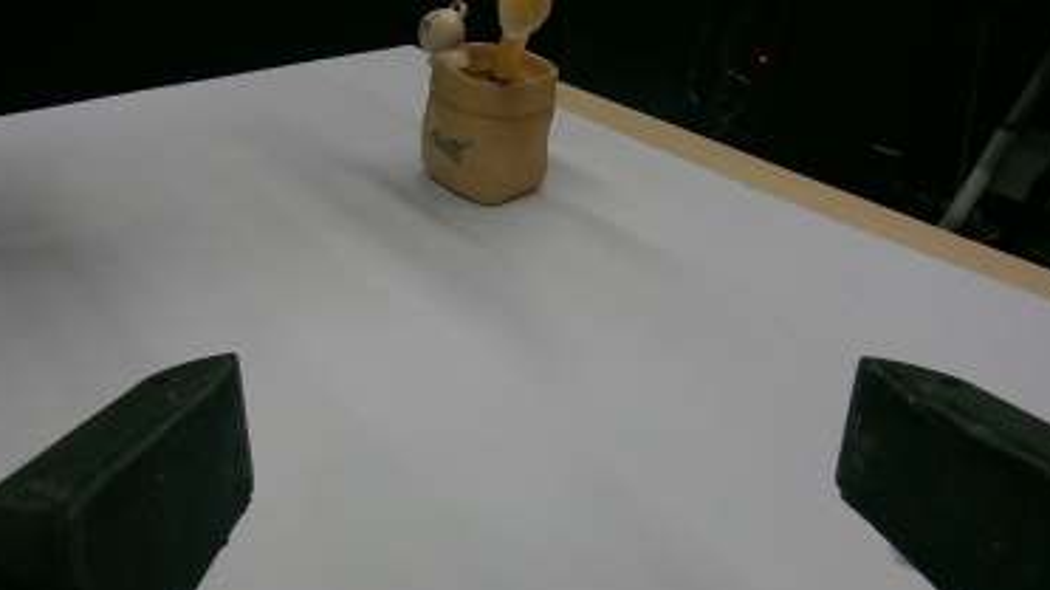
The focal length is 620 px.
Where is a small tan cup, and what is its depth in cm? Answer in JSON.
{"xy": [484, 128], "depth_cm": 35.2}
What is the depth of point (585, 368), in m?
0.273
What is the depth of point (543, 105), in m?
0.355
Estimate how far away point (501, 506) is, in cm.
21.6
